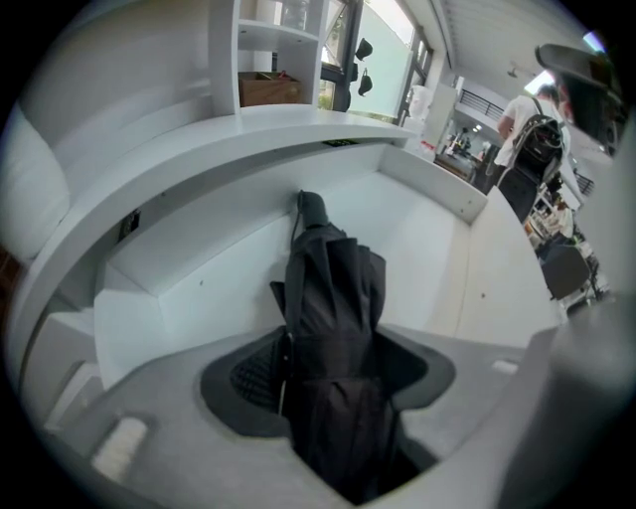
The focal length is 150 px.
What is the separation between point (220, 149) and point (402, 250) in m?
0.222

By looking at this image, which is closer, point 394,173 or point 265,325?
point 265,325

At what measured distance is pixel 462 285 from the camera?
0.555ft

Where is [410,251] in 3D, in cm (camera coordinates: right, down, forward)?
(12.5, -0.2, 19.8)

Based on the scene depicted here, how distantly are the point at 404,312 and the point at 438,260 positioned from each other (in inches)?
4.41

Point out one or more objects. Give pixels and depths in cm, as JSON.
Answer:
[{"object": "open drawer", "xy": [426, 258], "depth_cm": 19.2}]

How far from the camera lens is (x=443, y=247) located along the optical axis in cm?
21.4

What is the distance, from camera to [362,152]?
26.5 cm

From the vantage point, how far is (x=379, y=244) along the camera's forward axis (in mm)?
199

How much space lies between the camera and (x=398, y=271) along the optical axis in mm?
173

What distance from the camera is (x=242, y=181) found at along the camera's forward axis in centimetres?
13.4

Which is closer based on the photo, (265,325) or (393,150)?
(265,325)

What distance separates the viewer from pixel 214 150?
0.204 feet

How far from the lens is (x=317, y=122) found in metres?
0.108

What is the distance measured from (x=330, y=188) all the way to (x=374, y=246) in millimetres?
140

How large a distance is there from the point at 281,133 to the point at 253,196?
0.088 m

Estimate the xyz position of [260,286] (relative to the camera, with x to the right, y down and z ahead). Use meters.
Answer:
(-0.063, 0.034, 0.143)

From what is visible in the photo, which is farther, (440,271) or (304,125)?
(440,271)
